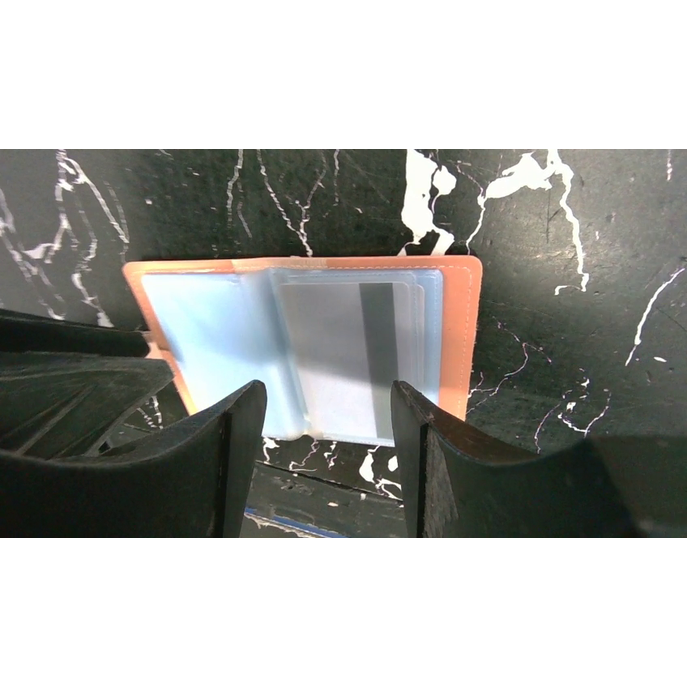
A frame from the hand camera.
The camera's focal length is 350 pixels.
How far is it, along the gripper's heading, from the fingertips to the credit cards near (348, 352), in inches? 0.6 inches
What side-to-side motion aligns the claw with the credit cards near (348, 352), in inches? right 0.4 inches
